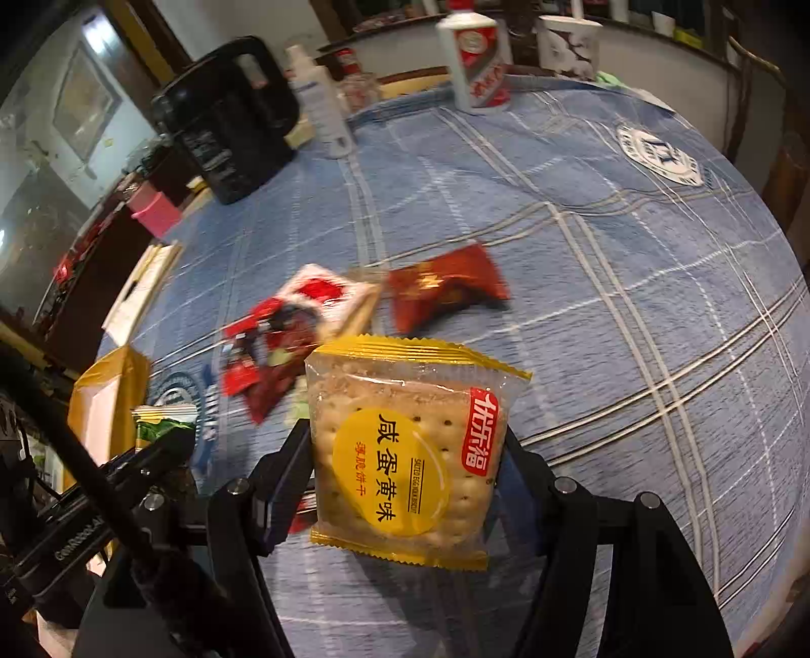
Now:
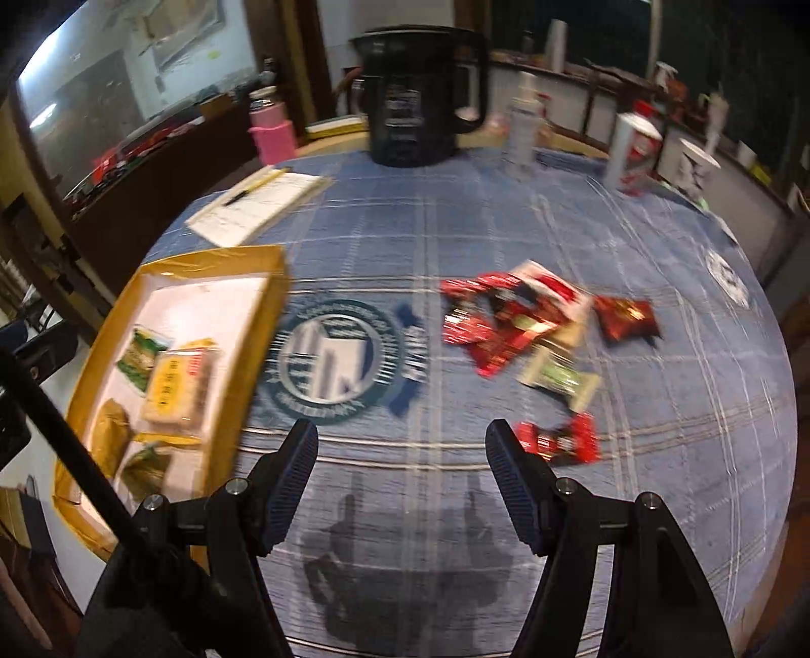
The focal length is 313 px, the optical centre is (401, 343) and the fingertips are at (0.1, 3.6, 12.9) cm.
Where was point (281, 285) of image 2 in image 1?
[133, 377]
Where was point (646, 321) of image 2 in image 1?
[463, 283]
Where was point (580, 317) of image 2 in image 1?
[344, 320]
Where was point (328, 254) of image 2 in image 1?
[172, 329]
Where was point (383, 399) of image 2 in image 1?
[193, 462]
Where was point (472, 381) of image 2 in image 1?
[248, 432]
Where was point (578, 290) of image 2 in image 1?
[354, 280]
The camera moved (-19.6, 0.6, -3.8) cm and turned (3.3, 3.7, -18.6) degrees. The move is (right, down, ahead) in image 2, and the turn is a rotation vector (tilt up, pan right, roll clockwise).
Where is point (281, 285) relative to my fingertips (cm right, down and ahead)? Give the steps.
Match in image 1: (133, 377)
Lens distortion: too large to triangulate
Estimated depth ~ 27.2 cm
Right of the camera ~ -11.1 cm
Down from the camera ~ -5.4 cm
Offset = (right, down, depth) - fingertips = (-11.1, -5.4, 27.2) - (0.1, 3.6, 12.9) = (-11.2, -9.0, 14.3) cm
Would closing now pinch that exact spot? no
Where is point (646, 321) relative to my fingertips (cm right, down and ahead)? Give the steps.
Match in image 1: (463, 283)
Lens distortion: too large to triangulate
Estimated depth ~ 22.0 cm
Right of the camera ~ 22.4 cm
Down from the camera ~ -2.0 cm
Offset = (right, down, depth) - fingertips = (22.4, -2.0, 22.0) - (0.1, 3.6, 12.9) = (22.3, -5.6, 9.1) cm
Would closing now pinch that exact spot? no
